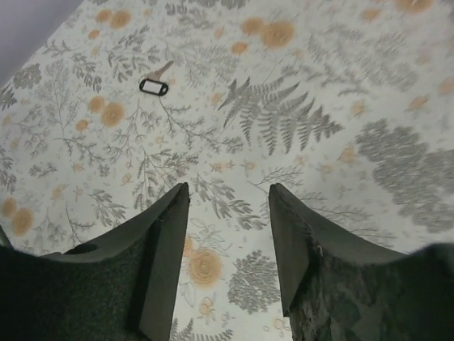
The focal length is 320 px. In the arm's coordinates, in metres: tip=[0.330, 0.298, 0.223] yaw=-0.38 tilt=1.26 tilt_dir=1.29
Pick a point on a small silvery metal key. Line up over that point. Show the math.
Small silvery metal key: at (151, 85)
Where the gripper would land: (293, 237)
Error right in the image ≈ -0.188 m
Error up in the image ≈ 0.221 m
Image right, in the arm's axes = (cos(yaw), sin(yaw)) = (cos(-0.38), sin(-0.38)) = (0.929, -0.371)
Image up, in the arm's axes = (-sin(yaw), cos(yaw)) = (0.371, 0.929)
Move = error right × image right + error up × image up = -0.188 × (0.929, -0.371) + 0.221 × (0.371, 0.929) = (-0.093, 0.275) m
Target = tip + move = (0.330, 0.298) + (-0.093, 0.275) = (0.237, 0.573) m
Distance to move = √((-0.093)² + 0.275²) = 0.290 m
Already lined up (within 0.02 m)? 0.290 ≥ 0.02, so no
